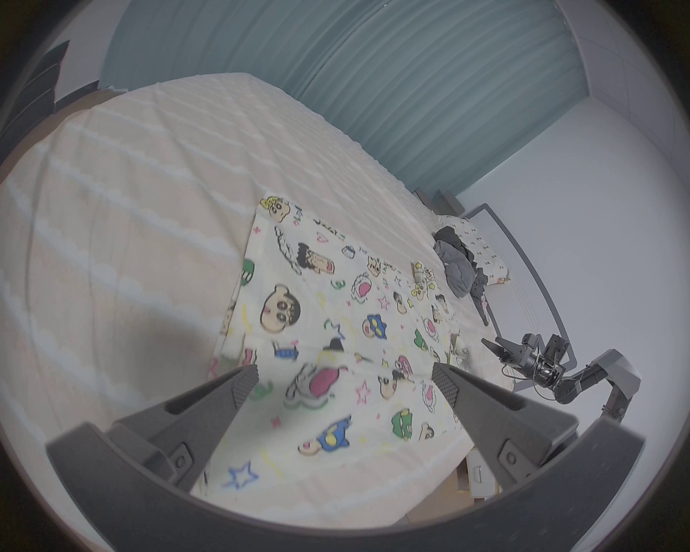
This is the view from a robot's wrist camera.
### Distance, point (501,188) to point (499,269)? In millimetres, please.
875mm

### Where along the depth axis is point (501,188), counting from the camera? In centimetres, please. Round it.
132cm

